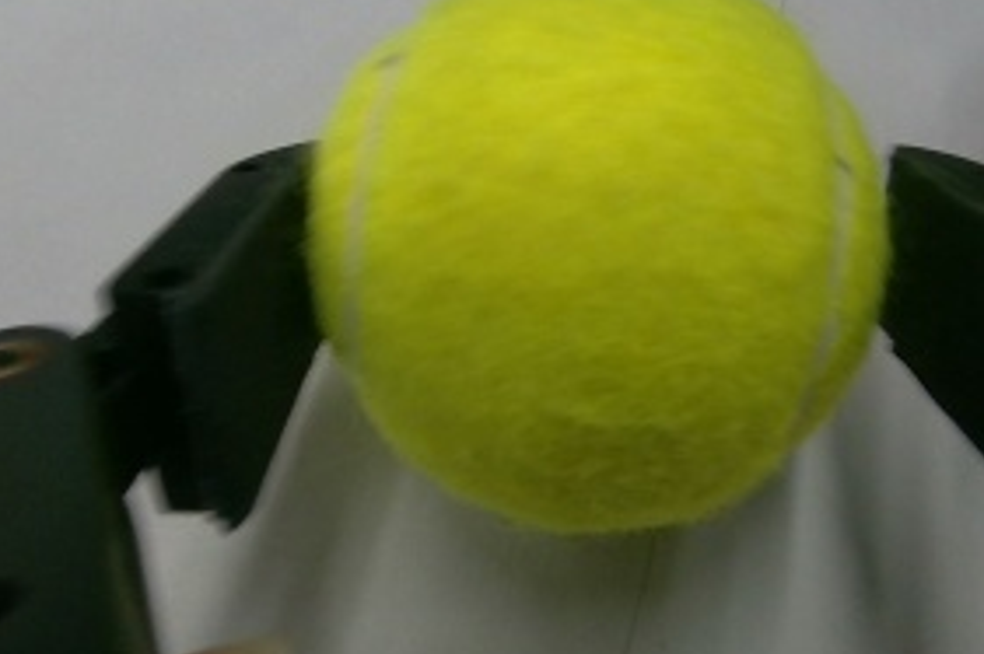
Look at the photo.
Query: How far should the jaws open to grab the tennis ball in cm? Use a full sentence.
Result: The tennis ball measures 5.3 cm across.
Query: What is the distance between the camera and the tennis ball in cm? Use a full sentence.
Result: The estimated depth of the tennis ball from the camera is 6.0 cm.
